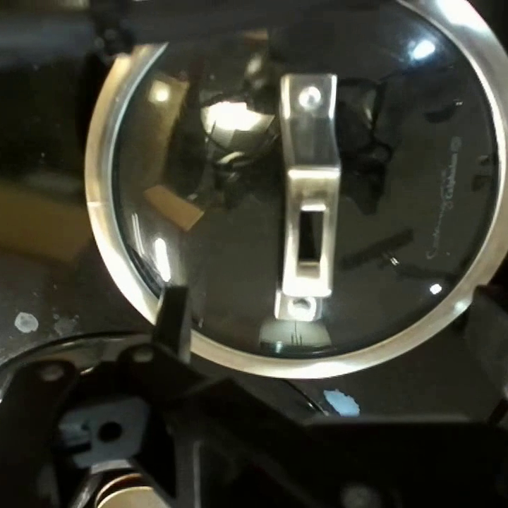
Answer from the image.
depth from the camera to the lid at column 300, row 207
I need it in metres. 0.174 metres
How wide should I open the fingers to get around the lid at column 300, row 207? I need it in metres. 0.161 metres
